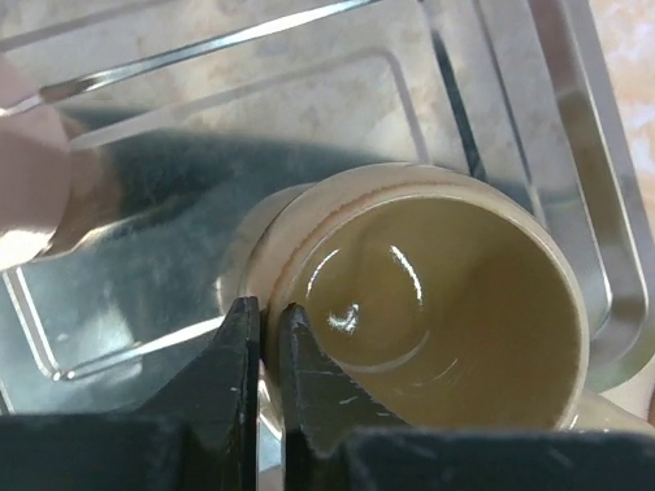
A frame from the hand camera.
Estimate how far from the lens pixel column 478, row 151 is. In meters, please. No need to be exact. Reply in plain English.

Measured from the camera, pixel column 478, row 151 is 0.25 meters away.

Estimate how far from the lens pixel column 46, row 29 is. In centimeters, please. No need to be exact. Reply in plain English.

From where the picture was taken, pixel column 46, row 29 is about 21 centimeters away.

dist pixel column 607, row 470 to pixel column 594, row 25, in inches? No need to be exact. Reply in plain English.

Between pixel column 607, row 470 and pixel column 594, row 25, the distance is 11 inches.

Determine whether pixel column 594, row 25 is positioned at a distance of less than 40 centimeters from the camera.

yes

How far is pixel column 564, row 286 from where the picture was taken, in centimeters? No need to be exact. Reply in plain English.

The estimated depth of pixel column 564, row 286 from the camera is 15 centimeters.

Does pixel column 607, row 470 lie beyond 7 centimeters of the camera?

no

